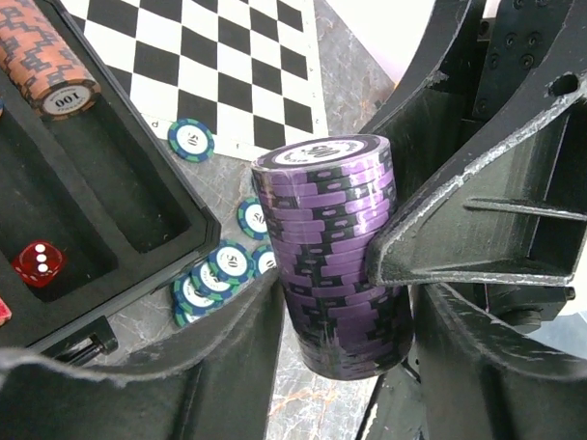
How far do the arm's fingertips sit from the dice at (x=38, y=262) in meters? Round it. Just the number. 0.17
